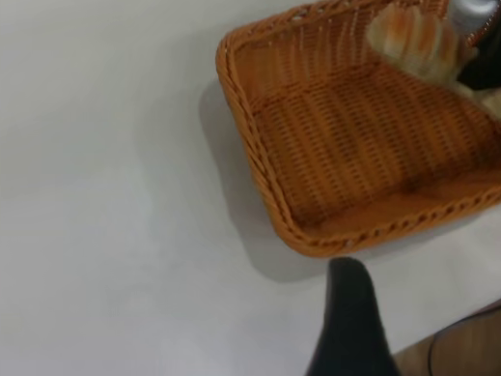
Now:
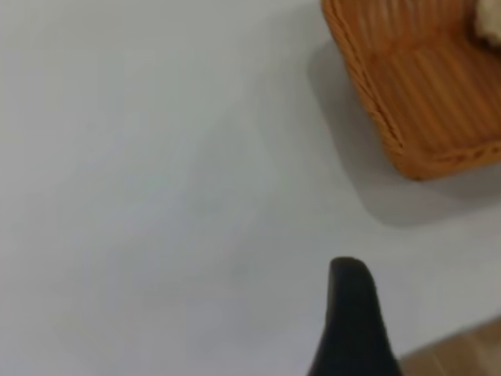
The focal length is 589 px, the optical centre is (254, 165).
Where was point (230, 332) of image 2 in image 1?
out of view
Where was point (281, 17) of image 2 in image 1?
[169, 36]
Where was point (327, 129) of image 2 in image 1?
[216, 172]
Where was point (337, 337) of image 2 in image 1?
on the gripper
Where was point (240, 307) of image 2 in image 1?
out of view
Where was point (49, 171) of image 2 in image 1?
out of view
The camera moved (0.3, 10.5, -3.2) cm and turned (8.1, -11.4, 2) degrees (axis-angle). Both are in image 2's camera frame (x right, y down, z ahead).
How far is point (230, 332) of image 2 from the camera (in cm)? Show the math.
Match in image 1: out of view, so can't triangulate
Estimated depth ≈ 41.9 cm
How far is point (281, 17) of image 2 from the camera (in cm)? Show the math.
Match in image 1: (169, 36)
Lens distortion: small
Without the rotation = (169, 36) rotated by (-8.1, 11.4, -2) degrees = (285, 123)
Disparity in y = 123 - 17 = 106 px
Pixels from centre = 123 - 165 = -42 px
Depth = (focal length × move down - pixels from centre × move ahead) / disparity = (589 × 10.5 - (-42) × (-3.2)) / 106 = (6184.5 - 134.4) / 106 = 6050.1 / 106 = 57.1 cm
